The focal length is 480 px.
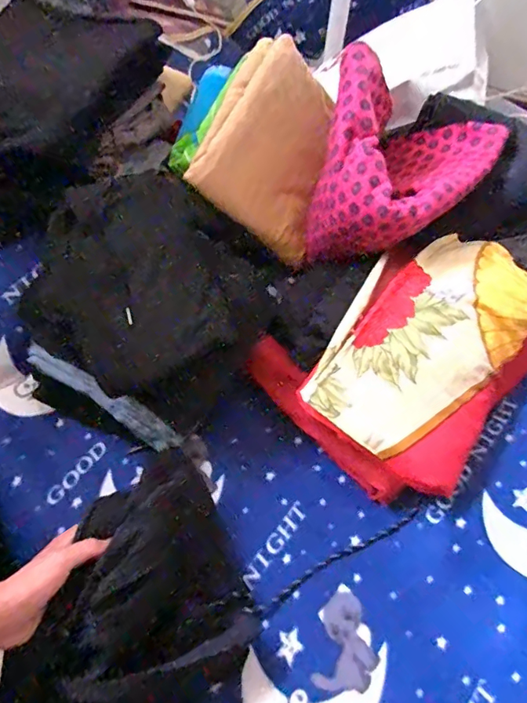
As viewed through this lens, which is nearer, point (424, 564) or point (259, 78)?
point (424, 564)

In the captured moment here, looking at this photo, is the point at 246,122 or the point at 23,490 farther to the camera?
the point at 246,122

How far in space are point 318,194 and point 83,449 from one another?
0.49 m

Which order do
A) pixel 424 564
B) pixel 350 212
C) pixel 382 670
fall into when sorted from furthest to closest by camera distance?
pixel 350 212
pixel 424 564
pixel 382 670

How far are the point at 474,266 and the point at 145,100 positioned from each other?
0.55 m

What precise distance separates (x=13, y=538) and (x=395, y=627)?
0.48 metres

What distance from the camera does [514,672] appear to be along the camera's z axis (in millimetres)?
518

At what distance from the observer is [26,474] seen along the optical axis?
0.65 metres

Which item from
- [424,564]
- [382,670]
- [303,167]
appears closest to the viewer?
[382,670]

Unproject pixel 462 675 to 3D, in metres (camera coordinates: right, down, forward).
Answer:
(0.220, 0.359, 0.529)

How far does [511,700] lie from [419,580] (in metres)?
0.14

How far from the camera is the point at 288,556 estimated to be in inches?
23.33

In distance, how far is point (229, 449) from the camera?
67.3 centimetres

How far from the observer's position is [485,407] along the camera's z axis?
2.155 ft

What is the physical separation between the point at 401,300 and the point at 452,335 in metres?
0.08

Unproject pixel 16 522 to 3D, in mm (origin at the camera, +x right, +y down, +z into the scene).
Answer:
(-315, 218, 610)

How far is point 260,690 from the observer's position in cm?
50.9

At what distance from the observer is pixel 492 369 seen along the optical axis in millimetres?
671

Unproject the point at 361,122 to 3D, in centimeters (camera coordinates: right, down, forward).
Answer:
(13.3, -31.3, 65.1)

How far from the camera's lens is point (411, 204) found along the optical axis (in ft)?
2.12

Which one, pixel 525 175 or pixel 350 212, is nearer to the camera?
pixel 350 212

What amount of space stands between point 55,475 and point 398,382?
47.5 cm

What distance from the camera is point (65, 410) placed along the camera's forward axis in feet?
2.28
